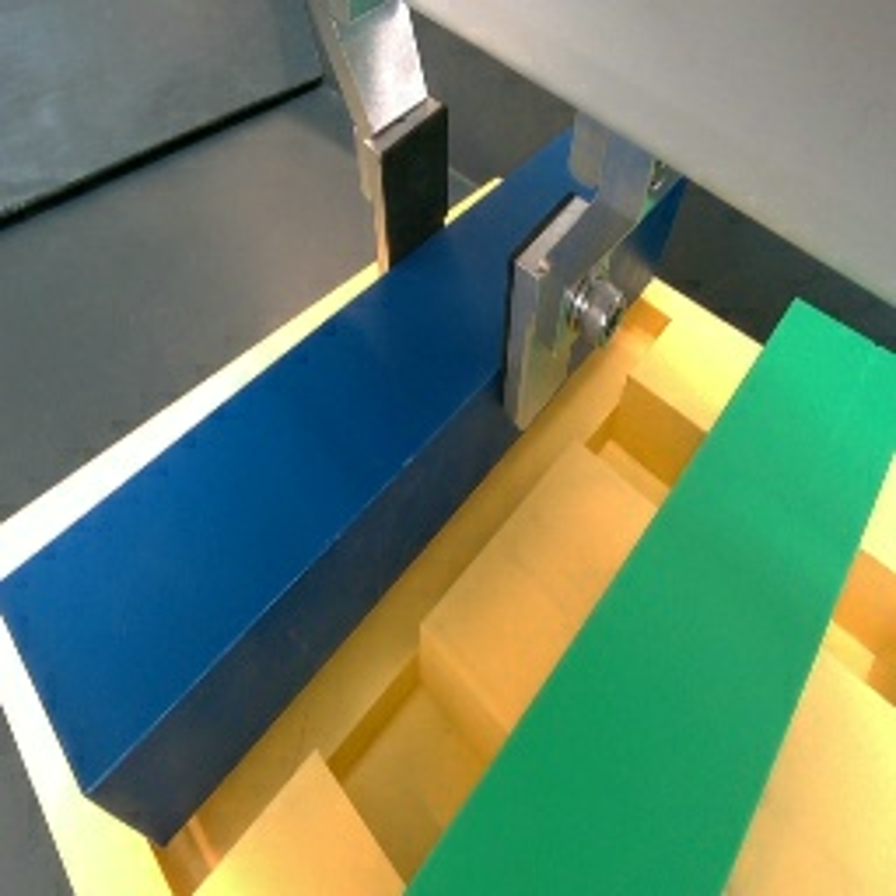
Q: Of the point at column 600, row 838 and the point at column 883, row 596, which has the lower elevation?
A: point at column 883, row 596
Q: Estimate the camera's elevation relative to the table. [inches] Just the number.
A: 7.1
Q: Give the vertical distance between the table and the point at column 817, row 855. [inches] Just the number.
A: 2.2
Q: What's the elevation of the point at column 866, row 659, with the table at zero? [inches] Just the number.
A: 1.2
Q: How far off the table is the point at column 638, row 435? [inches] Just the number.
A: 1.5
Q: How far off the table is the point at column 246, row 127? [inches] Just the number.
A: 0.0
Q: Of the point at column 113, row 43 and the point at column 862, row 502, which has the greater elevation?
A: point at column 862, row 502
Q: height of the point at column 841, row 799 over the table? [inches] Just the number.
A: 2.2
